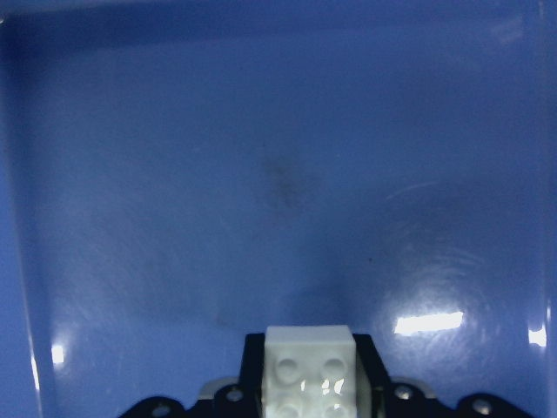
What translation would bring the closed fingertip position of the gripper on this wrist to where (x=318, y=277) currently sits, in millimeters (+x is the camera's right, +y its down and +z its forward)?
(3, -30, 7)

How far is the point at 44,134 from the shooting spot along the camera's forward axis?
0.16 meters

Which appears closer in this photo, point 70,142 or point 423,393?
point 423,393

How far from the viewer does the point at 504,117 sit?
162 millimetres

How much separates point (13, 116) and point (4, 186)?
29mm

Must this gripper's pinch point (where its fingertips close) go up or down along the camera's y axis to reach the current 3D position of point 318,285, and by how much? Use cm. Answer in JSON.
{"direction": "up", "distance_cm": 2.6}

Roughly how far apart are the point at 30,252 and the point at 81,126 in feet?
0.18

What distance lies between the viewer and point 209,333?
170 millimetres

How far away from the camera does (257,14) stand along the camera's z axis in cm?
15.9

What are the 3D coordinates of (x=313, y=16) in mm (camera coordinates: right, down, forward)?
(12, -76, 160)

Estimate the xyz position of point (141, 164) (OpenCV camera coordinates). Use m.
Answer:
(-0.058, -0.018, 0.164)

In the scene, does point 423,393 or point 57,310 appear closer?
point 423,393

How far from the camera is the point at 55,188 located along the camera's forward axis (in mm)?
165

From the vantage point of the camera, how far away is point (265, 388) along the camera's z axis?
0.14 meters

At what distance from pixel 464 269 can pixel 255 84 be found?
0.377 feet

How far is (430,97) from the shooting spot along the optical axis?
162mm

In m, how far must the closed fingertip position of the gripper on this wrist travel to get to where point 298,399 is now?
0.02

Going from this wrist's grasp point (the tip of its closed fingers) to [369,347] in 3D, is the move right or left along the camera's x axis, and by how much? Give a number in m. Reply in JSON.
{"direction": "right", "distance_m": 0.020}

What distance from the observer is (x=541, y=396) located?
17.2 cm

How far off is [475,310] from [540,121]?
0.08 m

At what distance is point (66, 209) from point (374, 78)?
0.448ft

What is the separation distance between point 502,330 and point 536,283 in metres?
0.02

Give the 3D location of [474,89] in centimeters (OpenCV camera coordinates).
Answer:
(7.7, -4.8, 16.2)

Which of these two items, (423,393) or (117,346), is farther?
(117,346)

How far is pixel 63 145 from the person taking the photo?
0.16 meters
